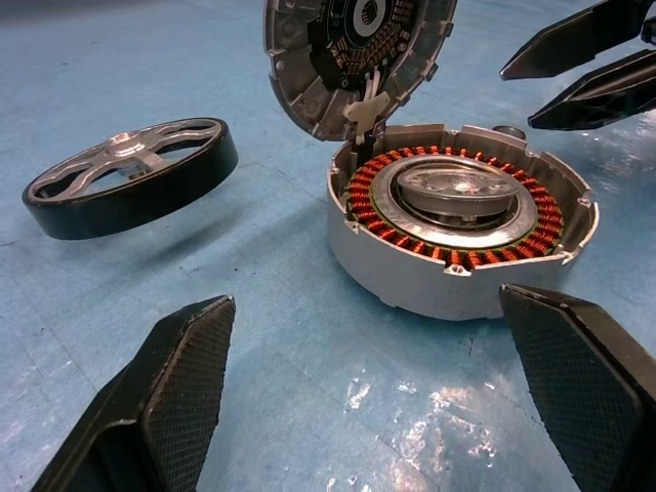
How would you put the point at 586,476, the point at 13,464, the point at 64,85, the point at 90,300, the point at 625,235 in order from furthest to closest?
the point at 64,85, the point at 625,235, the point at 90,300, the point at 13,464, the point at 586,476

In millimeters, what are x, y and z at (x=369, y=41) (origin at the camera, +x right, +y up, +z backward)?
(15, 80, -151)

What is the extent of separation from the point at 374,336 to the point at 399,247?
3.7cm

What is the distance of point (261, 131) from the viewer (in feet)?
0.813

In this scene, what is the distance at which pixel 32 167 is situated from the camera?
0.216 meters

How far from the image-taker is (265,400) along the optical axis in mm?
124

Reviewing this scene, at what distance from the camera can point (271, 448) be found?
4.50 inches

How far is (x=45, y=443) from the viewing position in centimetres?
11.4

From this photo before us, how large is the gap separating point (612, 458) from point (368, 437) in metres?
0.067

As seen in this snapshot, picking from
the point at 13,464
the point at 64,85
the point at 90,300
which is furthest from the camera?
the point at 64,85

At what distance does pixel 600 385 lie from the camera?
0.067m

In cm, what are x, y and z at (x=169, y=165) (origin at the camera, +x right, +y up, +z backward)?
(-5.9, 3.2, -14.8)

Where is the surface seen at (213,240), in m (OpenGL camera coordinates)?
(-0.051, 0.005, -0.176)

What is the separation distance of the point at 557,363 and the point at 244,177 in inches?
6.73

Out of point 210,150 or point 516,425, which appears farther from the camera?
point 210,150

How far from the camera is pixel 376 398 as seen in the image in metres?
0.126

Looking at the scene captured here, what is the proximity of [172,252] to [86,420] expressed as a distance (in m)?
0.116

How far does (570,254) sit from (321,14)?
11.1 cm

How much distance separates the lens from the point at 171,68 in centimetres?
32.2

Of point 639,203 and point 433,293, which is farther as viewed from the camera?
point 639,203

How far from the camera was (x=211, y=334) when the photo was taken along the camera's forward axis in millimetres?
92

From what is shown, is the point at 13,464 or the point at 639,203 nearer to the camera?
the point at 13,464

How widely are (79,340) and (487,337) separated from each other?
0.143m
